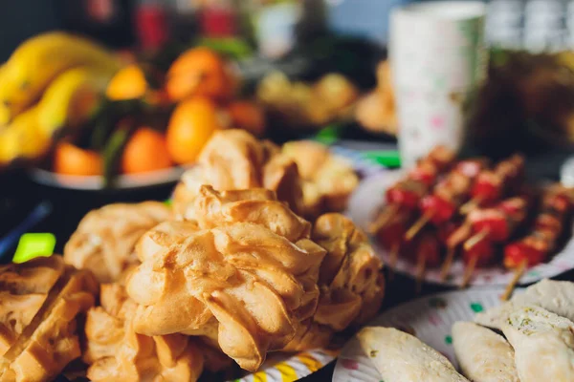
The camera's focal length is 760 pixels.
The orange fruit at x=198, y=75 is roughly 0.066 m across.
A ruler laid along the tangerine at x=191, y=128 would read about 0.070 m.
